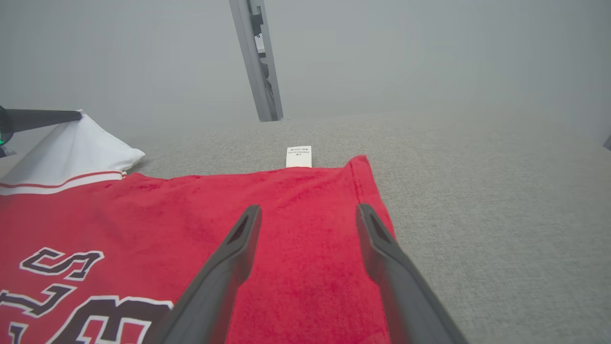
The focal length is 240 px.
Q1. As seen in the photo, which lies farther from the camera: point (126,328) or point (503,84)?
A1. I'd go with point (503,84).

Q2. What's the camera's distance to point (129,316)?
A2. Estimated at 13 centimeters.

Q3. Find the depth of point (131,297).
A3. About 14 centimeters from the camera.

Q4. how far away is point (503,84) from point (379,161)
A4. Straight line: 56 centimeters.

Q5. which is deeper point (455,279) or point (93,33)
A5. Probably point (93,33).

